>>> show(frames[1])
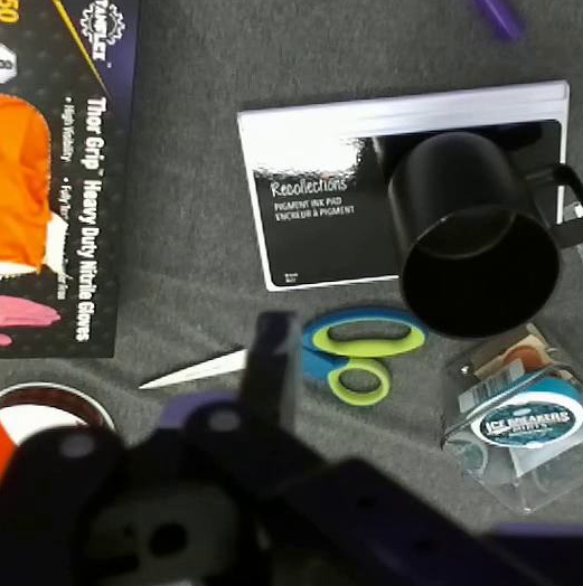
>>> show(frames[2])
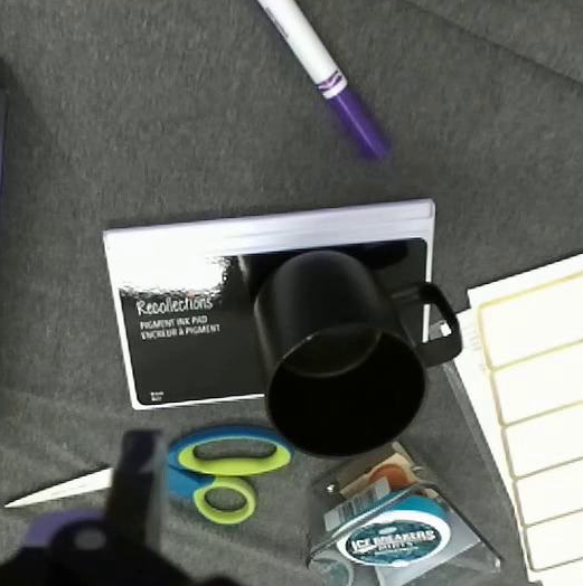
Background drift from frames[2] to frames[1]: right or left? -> Right.
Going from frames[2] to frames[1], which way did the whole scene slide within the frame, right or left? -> Right.
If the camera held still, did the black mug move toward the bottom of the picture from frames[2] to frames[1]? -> No.
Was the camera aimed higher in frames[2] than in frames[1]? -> Yes.
